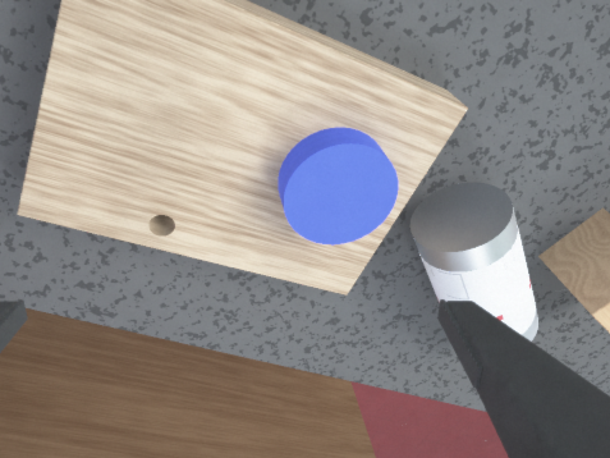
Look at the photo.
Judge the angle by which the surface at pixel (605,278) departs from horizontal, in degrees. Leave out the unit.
90
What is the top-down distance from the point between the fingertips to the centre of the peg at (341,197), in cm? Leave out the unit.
6.8
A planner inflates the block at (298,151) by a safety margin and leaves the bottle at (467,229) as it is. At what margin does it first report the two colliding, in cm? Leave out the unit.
1.4
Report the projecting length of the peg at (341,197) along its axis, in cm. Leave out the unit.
1.7
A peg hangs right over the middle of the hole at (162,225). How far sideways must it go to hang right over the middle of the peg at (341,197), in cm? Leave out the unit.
8.4
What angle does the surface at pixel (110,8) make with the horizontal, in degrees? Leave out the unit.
0
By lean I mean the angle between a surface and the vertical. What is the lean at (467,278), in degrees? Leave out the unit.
64
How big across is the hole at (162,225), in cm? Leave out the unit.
1.2
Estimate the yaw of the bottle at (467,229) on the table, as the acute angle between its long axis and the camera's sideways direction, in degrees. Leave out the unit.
66
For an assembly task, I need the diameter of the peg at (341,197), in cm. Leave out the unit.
5.3
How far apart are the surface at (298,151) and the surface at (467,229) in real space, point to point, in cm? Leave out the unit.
9.8
